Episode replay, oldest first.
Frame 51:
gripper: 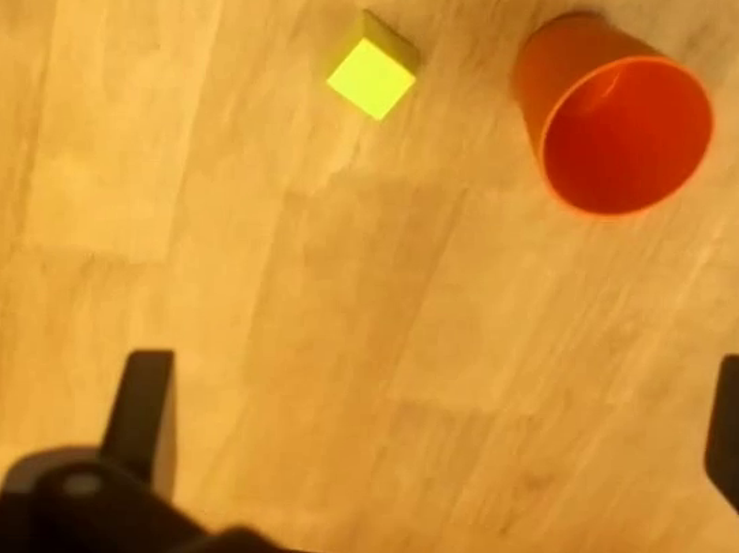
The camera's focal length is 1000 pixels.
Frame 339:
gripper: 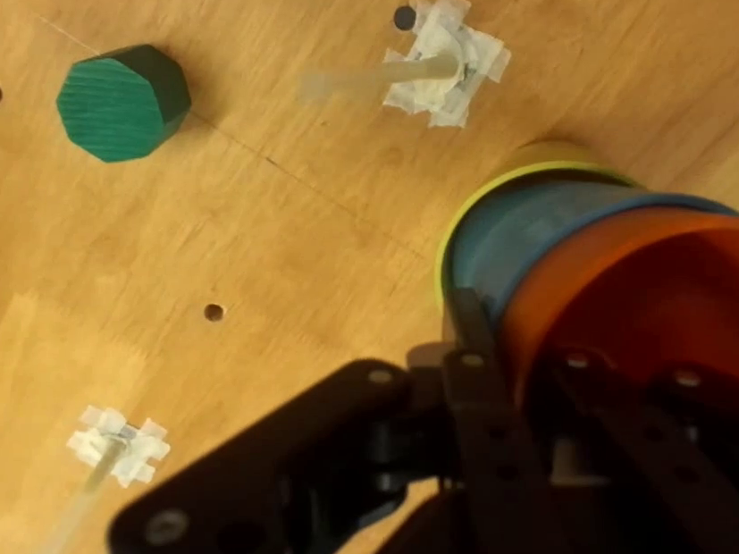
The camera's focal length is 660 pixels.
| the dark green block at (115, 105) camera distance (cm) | 23.6 |
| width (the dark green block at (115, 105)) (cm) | 4.9 |
